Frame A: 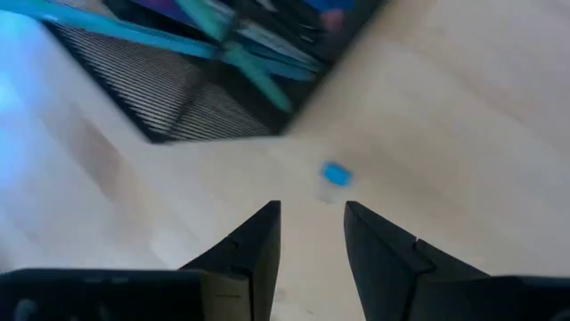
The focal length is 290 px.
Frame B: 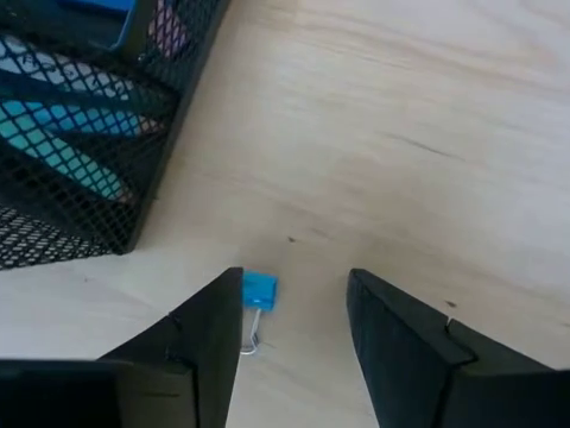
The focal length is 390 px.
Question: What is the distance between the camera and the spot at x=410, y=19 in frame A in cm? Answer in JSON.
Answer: {"estimate_cm": 14.3}

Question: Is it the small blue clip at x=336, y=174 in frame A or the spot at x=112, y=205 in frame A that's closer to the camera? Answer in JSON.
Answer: {"estimate": "small blue clip at x=336, y=174 in frame A"}

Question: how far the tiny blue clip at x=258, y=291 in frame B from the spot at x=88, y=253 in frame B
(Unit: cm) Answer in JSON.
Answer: {"estimate_cm": 5.1}

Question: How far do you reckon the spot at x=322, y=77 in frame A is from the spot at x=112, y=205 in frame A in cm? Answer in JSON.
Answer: {"estimate_cm": 22.4}

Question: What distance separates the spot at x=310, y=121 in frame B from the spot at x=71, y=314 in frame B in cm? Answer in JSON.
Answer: {"estimate_cm": 10.4}

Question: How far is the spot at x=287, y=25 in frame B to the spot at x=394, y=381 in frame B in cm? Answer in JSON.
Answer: {"estimate_cm": 9.7}

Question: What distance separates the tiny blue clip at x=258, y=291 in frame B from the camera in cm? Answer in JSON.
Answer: {"estimate_cm": 11.2}

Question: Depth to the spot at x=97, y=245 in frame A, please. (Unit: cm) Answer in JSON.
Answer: {"estimate_cm": 28.1}

